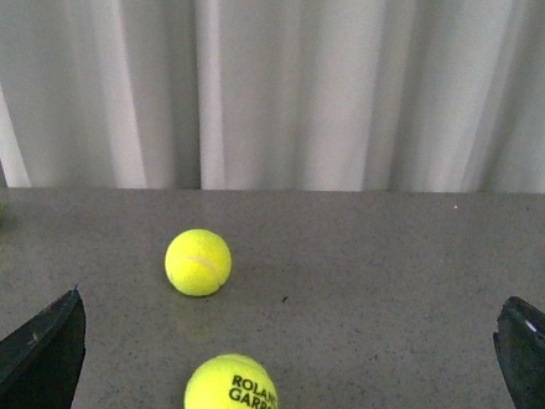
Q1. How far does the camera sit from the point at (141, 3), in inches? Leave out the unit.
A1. 22.5

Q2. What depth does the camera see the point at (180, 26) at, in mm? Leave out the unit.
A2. 620

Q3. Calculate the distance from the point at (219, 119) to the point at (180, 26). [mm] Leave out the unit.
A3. 128

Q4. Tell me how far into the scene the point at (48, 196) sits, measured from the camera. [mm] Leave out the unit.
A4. 679

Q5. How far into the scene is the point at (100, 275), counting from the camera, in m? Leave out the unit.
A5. 0.532

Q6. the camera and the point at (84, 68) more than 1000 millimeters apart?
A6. no

